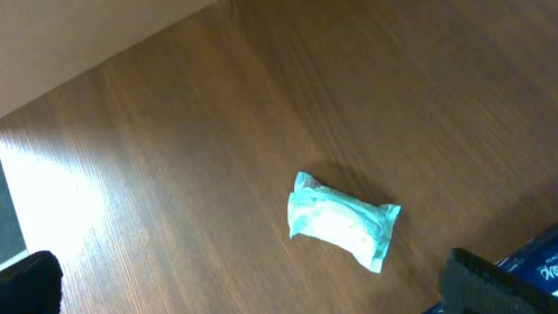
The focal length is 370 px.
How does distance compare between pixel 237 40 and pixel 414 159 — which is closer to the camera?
pixel 414 159

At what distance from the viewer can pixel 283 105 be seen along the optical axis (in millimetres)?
481

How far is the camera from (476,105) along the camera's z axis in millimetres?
463

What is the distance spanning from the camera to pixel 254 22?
52.5 centimetres

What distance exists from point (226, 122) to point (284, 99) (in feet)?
0.274

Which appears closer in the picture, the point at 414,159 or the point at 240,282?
the point at 240,282

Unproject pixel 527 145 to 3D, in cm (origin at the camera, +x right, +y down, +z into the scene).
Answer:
(29.5, -1.4, 44.3)

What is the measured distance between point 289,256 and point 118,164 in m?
0.251

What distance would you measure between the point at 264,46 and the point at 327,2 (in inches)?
4.54

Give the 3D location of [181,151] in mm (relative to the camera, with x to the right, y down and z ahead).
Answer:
(-128, -7, 472)

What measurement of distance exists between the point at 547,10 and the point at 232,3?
43.7 centimetres

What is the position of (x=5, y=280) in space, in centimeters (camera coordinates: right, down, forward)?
(-5.3, 2.4, 6.8)

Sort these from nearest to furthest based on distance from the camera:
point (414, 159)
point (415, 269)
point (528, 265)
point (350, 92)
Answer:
point (528, 265) → point (415, 269) → point (414, 159) → point (350, 92)

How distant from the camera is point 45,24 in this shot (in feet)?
1.369

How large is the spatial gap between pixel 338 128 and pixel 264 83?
4.64 inches

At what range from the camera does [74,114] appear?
1.643 feet

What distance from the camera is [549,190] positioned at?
425mm

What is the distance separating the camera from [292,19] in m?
0.522

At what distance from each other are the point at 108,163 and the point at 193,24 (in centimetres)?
23.7

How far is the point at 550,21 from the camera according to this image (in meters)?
0.491

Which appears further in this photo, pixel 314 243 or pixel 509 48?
pixel 509 48

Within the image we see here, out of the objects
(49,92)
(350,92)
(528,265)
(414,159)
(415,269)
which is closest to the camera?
(528,265)

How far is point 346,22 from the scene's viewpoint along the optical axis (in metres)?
0.513
